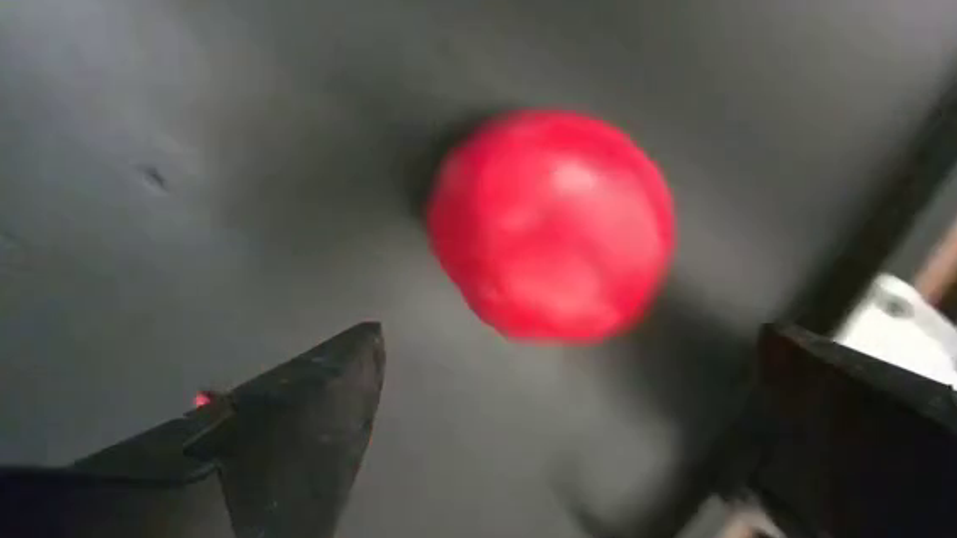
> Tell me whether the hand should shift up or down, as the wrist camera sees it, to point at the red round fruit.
Up
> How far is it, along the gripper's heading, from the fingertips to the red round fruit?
4.4 cm
